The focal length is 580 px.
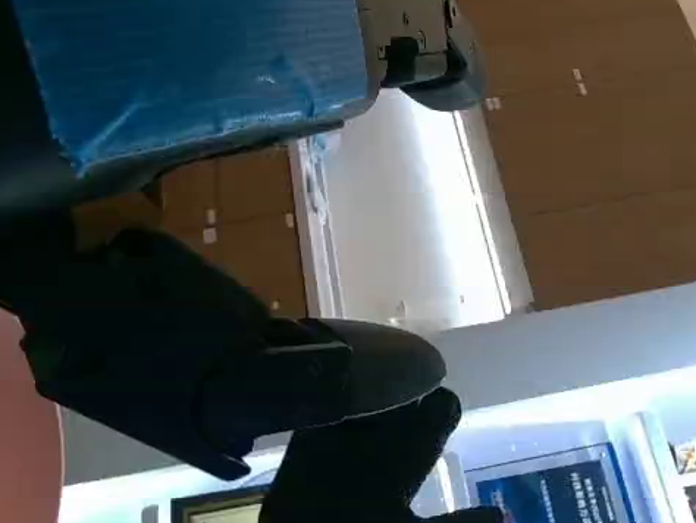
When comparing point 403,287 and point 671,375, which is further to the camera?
point 403,287

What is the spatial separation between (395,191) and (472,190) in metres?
0.296

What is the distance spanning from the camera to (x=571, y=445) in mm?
1056

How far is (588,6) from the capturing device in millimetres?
2125

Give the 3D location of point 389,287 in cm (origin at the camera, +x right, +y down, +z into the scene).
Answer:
(15.4, 9.2, 209.5)

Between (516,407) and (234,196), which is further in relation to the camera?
(234,196)

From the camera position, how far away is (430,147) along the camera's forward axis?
89.51 inches

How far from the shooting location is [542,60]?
81.44 inches

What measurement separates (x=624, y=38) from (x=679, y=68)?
0.736ft

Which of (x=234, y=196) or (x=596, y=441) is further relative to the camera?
(x=234, y=196)

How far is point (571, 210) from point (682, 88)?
0.647 meters

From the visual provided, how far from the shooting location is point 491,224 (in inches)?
78.74

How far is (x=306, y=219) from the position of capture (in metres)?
1.963

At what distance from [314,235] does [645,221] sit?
1.097 metres

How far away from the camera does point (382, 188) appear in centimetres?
224.5

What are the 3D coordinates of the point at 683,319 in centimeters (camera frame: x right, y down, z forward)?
(60.2, 10.5, 99.5)

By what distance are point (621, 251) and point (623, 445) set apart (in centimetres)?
93.2

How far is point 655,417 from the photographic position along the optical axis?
0.990 metres

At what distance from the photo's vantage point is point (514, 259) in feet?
6.179

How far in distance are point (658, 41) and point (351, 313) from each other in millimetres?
1520

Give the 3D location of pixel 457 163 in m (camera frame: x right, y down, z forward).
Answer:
(0.429, -0.383, 2.225)
